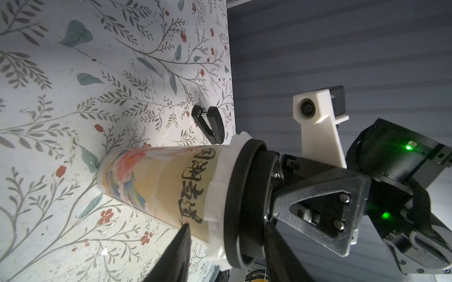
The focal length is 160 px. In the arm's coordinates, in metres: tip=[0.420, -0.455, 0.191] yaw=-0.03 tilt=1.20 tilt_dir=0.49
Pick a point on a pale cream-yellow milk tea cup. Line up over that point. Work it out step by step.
Pale cream-yellow milk tea cup: at (156, 181)
Where the gripper would land: (225, 230)
Gap right in the picture: about 0.002 m
Gap up in the picture: about 0.022 m
Picture right, in the arm's axes = (cos(yaw), sin(yaw)) = (cos(-0.03), sin(-0.03)) = (1.000, -0.030)
Picture up, in the arm's axes = (-sin(yaw), cos(yaw)) = (0.030, 1.000)
Move = gap right * picture right + gap up * picture up = 0.002 * (1.000, -0.030) + 0.022 * (0.030, 1.000) = (0.003, 0.022) m
New position = tip + move = (0.420, -0.455) + (0.003, 0.022) = (0.423, -0.433) m
Distance to move = sqrt(0.003^2 + 0.022^2) = 0.022 m
Lined up to begin with (within 0.02 m)? 0.022 >= 0.02, so no
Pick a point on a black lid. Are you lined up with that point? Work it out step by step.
Black lid: at (244, 202)
Where the gripper would land: (225, 230)
Gap right in the picture: about 0.000 m
Gap up in the picture: about 0.017 m
Picture right, in the arm's axes = (cos(yaw), sin(yaw)) = (cos(-0.03), sin(-0.03)) = (1.000, -0.030)
Picture up, in the arm's axes = (-sin(yaw), cos(yaw)) = (0.030, 1.000)
Move = gap right * picture right + gap up * picture up = 0.000 * (1.000, -0.030) + 0.017 * (0.030, 1.000) = (0.001, 0.017) m
New position = tip + move = (0.420, -0.455) + (0.001, 0.017) = (0.421, -0.438) m
Distance to move = sqrt(0.001^2 + 0.017^2) = 0.017 m
Lined up (within 0.02 m)? 0.017 < 0.02, so yes
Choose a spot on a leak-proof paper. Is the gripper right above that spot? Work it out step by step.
Leak-proof paper: at (218, 195)
Where the gripper would land: (225, 230)
Gap right in the picture: about -0.005 m
Gap up in the picture: about 0.021 m
Picture right, in the arm's axes = (cos(yaw), sin(yaw)) = (cos(-0.03), sin(-0.03)) = (1.000, -0.030)
Picture up, in the arm's axes = (-sin(yaw), cos(yaw)) = (0.030, 1.000)
Move = gap right * picture right + gap up * picture up = -0.005 * (1.000, -0.030) + 0.021 * (0.030, 1.000) = (-0.004, 0.021) m
New position = tip + move = (0.420, -0.455) + (-0.004, 0.021) = (0.416, -0.434) m
Distance to move = sqrt((-0.004)^2 + 0.021^2) = 0.021 m
Lined up (within 0.02 m)? 0.021 >= 0.02, so no
